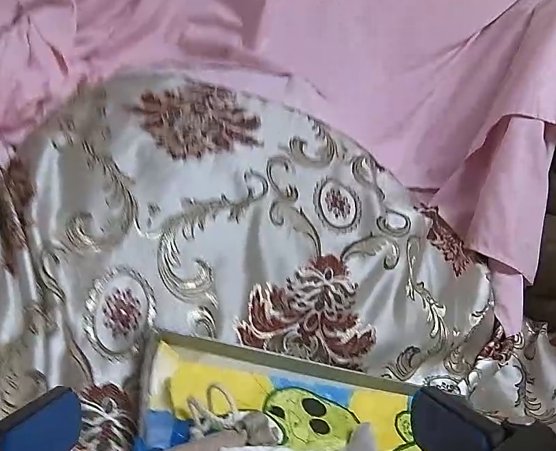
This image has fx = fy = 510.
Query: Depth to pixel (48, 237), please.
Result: It's about 42.8 centimeters away.
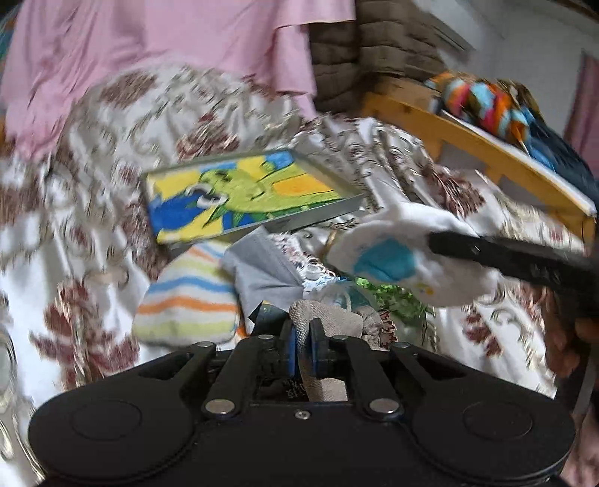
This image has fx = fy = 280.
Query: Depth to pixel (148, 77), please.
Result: It's about 51.8 centimeters away.
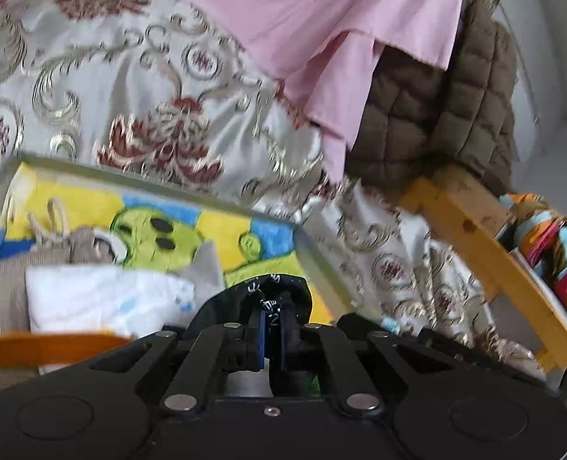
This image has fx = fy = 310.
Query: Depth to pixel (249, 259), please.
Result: It's about 33.9 centimeters away.
